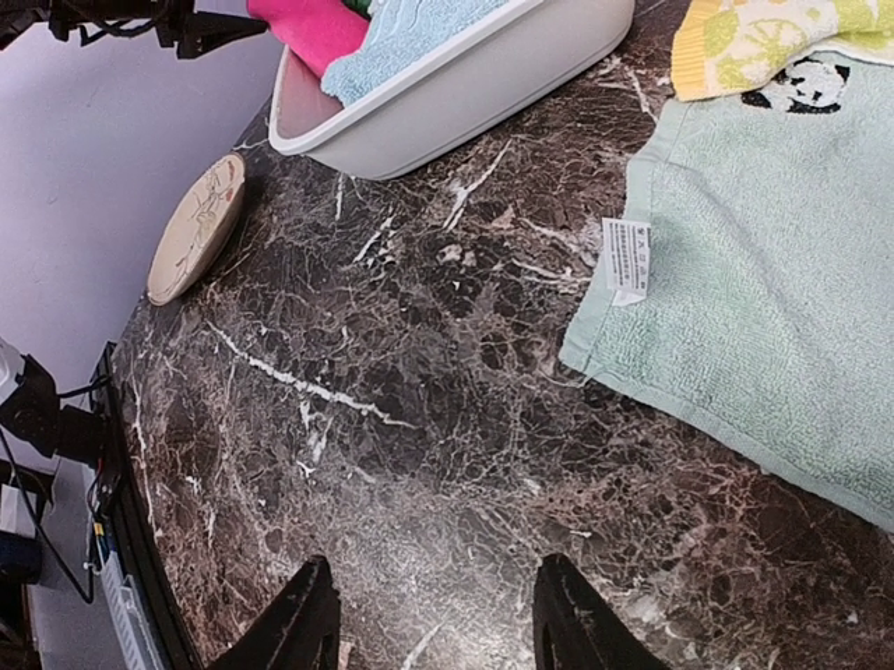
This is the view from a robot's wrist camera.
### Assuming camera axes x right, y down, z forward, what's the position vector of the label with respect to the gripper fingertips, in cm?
(7.1, -8.1, 7.1)

